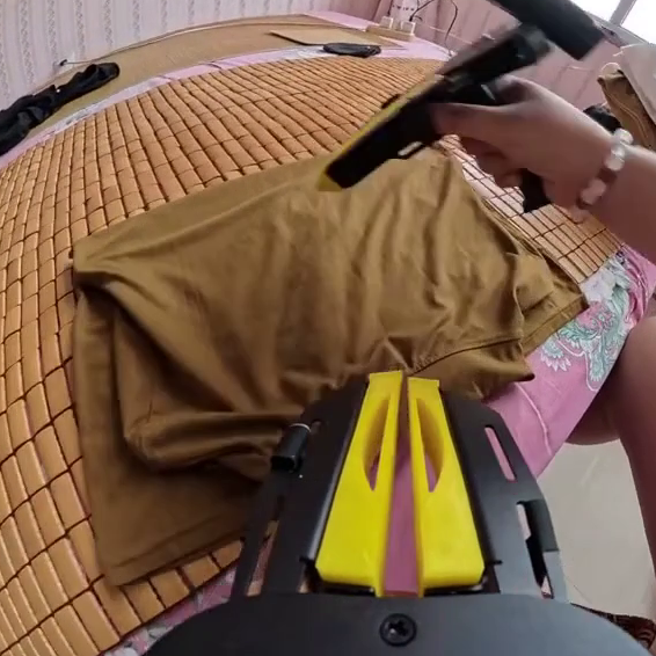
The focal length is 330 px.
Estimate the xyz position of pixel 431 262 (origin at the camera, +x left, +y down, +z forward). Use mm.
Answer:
(-89, -60, 277)

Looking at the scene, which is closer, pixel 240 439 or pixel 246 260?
pixel 240 439

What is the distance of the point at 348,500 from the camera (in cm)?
7.1

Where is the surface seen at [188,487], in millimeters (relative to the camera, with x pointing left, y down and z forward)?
(90, 92, 179)

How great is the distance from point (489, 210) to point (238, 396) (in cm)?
32.8

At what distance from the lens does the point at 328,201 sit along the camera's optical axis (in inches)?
12.22

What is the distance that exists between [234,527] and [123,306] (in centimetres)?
17.7

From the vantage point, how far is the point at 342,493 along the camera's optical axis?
0.073 m

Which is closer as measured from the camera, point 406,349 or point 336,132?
point 406,349

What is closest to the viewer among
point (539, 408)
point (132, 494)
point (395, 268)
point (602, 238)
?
point (132, 494)

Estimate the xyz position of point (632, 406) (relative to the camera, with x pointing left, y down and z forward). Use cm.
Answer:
(-33.5, 7.9, 24.8)

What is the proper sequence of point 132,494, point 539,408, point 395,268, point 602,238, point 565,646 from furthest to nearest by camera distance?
1. point 602,238
2. point 395,268
3. point 539,408
4. point 132,494
5. point 565,646

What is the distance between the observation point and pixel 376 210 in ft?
1.011

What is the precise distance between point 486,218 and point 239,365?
272 mm

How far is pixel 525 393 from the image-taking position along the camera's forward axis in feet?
0.722

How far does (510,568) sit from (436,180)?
0.368m

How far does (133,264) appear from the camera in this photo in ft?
0.898

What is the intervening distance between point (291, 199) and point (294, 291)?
0.110 m

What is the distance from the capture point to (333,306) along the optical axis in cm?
25.0

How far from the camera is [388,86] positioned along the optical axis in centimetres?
57.8

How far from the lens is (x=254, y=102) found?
1.595ft

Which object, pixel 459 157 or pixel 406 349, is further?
pixel 459 157

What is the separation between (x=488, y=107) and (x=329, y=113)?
1.293 feet
